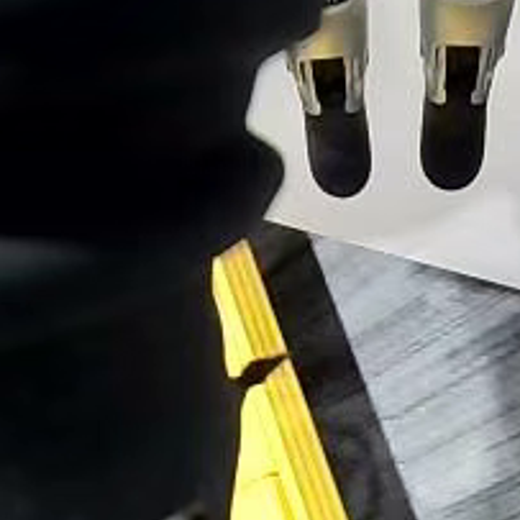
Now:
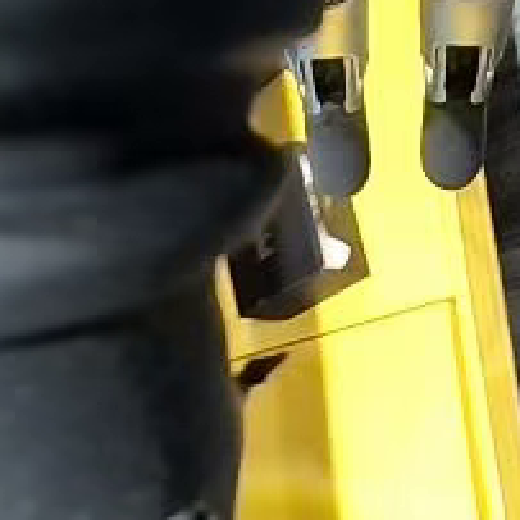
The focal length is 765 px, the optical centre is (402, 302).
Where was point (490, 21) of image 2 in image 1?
on the gripper
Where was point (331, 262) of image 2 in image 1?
hidden
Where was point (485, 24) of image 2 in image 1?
on the gripper
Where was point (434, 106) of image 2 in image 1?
on the gripper
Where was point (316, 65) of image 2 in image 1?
on the gripper
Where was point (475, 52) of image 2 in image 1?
on the gripper
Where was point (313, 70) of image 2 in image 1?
on the gripper
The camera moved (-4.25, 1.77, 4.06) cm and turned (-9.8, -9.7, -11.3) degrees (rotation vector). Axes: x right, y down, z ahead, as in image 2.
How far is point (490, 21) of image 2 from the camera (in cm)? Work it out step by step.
Match in image 1: it moves with the camera, so can't triangulate
Depth by eye ≈ 13.0 cm
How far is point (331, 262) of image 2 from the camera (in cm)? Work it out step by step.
Match in image 1: hidden, so can't triangulate
Depth by eye ≈ 51.2 cm
